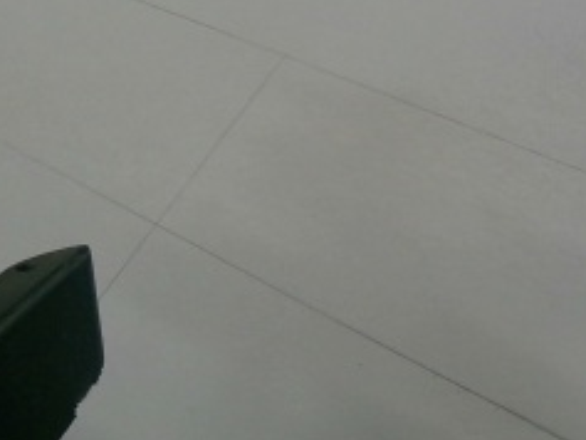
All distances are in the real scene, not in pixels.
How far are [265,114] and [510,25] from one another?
11.3cm

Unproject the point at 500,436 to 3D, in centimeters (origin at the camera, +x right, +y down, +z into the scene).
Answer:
(6.3, 6.5, 15.8)

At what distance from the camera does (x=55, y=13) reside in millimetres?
263

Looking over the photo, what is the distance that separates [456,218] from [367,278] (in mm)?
39

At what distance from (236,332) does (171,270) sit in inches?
1.33

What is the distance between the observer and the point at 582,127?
0.20 m

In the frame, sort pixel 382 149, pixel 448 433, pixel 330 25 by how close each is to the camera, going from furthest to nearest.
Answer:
pixel 330 25
pixel 382 149
pixel 448 433

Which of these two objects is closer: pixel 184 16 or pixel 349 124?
pixel 349 124

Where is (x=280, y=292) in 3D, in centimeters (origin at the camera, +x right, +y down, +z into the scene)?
(-0.4, 2.5, 18.6)

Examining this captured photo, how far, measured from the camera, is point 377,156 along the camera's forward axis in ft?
0.68

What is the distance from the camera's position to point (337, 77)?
0.744 feet

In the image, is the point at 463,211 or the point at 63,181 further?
the point at 63,181

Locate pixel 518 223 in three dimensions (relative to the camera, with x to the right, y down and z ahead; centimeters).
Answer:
(8.0, 0.1, 18.8)

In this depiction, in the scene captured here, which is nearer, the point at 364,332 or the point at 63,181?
the point at 364,332

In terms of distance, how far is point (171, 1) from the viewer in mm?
259

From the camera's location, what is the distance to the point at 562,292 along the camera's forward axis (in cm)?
17.5

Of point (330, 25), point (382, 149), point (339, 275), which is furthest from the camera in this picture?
point (330, 25)

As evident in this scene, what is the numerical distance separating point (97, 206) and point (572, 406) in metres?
0.18

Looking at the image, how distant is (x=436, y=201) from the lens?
196 millimetres

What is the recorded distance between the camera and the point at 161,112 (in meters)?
0.23

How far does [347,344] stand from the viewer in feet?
0.57

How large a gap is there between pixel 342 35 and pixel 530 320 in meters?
0.14

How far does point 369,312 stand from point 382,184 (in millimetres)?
50
